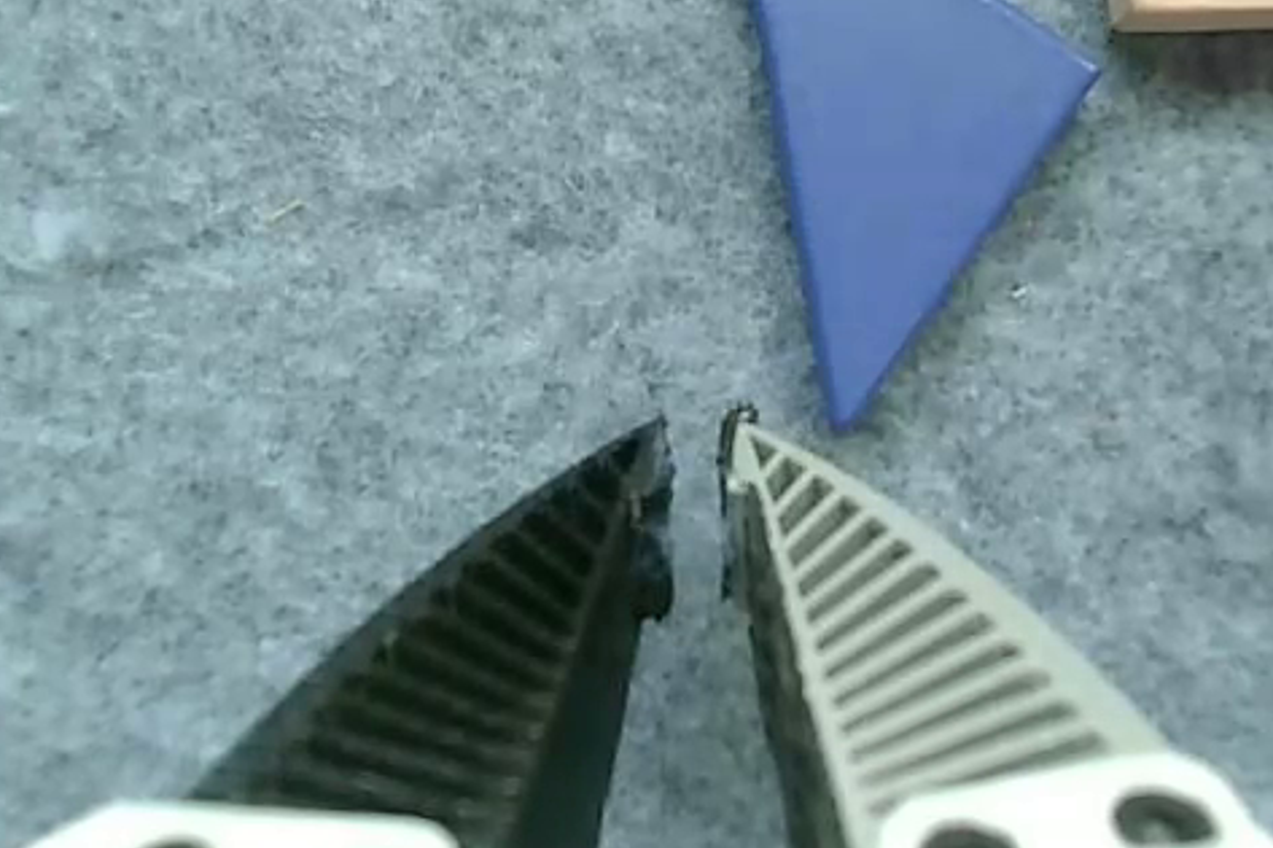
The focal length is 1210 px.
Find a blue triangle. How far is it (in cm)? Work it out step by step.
Pixel: (927, 92)
Endpoints: (775, 130), (1093, 72)
Apparent size = sqrt((1093 - 775)^2 + (130 - 72)^2) = 323 px
True size: about 3.3 cm
Distance from the camera = focal length * true size / apparent size = 1210 * 3.3 / 323 = 12.4 cm
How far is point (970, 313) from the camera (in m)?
0.13
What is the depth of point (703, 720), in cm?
13.2
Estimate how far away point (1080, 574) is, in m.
0.13
